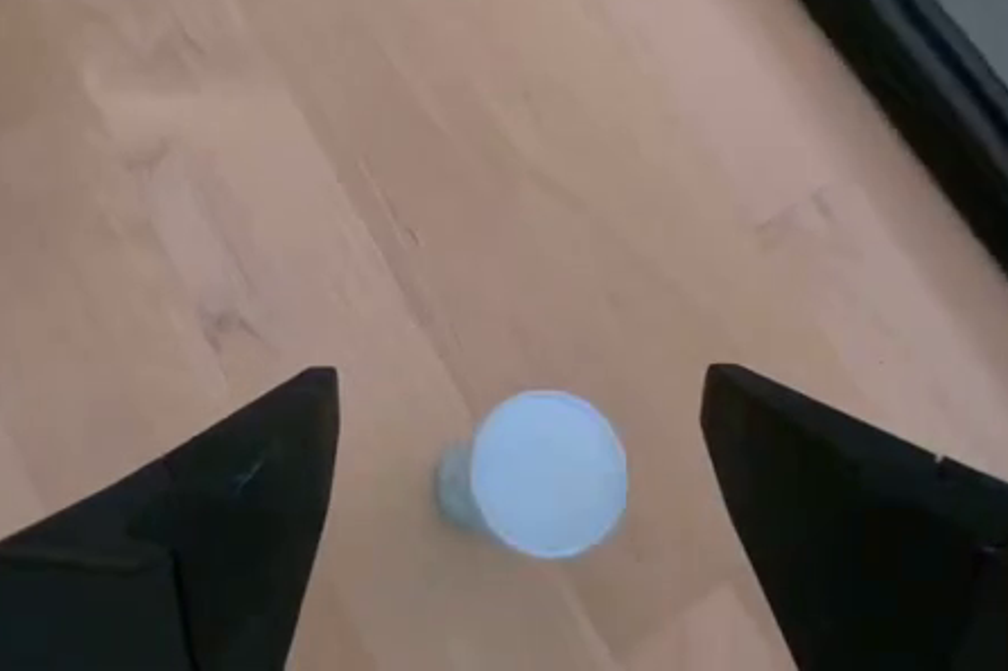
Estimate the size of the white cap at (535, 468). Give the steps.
Physical size ≈ 2.4 cm
Endpoints: (472, 441), (625, 508)
Size in the image = √((625 - 472)² + (508 - 441)²) = 167 px
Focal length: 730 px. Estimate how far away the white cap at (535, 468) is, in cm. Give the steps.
Depth = focal length × physical size / size in the image = 730 × 2.4 / 167 = 10.5 cm
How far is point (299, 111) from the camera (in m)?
0.19
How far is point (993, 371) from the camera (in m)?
0.19
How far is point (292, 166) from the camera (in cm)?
18.3
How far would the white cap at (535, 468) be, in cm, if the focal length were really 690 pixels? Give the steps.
Depth = focal length × physical size / size in the image = 690 × 2.4 / 167 = 9.9 cm
